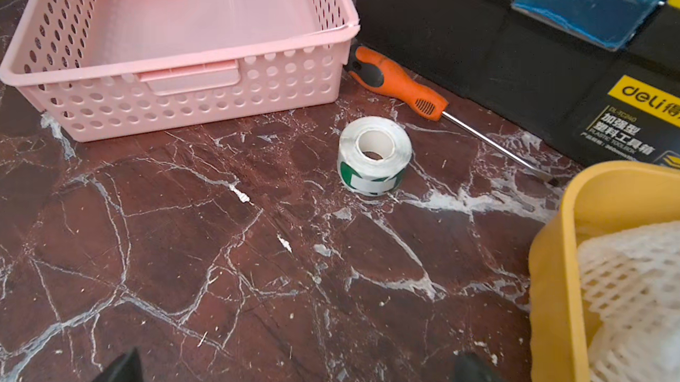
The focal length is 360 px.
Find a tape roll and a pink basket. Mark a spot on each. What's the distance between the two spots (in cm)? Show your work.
Tape roll: pixel (371, 176), depth ≈ 25.7 cm
Pink basket: pixel (160, 84), depth ≈ 26.0 cm
Gap across the image ≈ 16.6 cm
Depth gap = 26.0 - 25.7 = 0.3 cm
Distance = √(gap across the image² + depth gap²) = √(16.6² + 0.3²) = 16.6 cm
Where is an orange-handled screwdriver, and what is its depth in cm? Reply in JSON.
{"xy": [377, 73], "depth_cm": 31.3}
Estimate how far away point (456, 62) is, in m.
0.302
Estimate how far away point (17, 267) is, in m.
0.257
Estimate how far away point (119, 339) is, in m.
0.230
